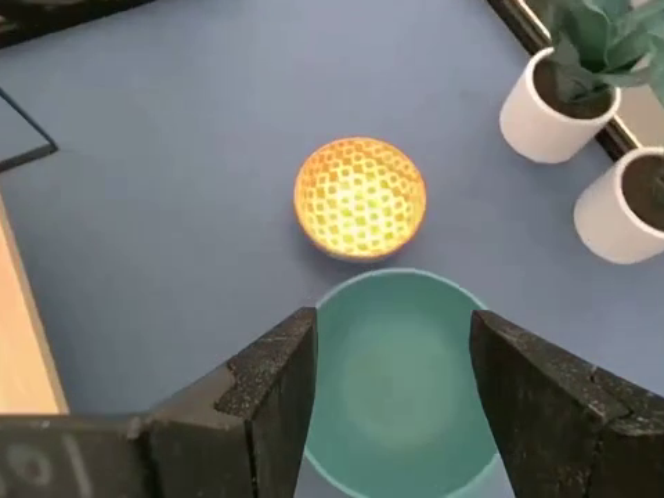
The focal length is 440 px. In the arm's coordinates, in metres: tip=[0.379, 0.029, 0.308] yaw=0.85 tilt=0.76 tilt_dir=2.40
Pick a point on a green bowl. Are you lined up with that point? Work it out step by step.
Green bowl: at (390, 361)
Spot straight below the gripper: (360, 401)
Error right in the picture ~ 0.025 m
Error up in the picture ~ 0.030 m
Picture right, in the arm's axes = (cos(yaw), sin(yaw)) = (cos(0.85), sin(0.85)) = (0.660, 0.751)
Picture up, in the arm's axes = (-sin(yaw), cos(yaw)) = (-0.751, 0.660)
Move = error right * picture right + error up * picture up = 0.025 * (0.660, 0.751) + 0.030 * (-0.751, 0.660) = (-0.006, 0.039) m
New position = tip + move = (0.379, 0.029) + (-0.006, 0.039) = (0.373, 0.068) m
Length of the move = sqrt((-0.006)**2 + 0.039**2) = 0.039 m
Lined up (within 0.02 m)? 0.039 >= 0.02, so no
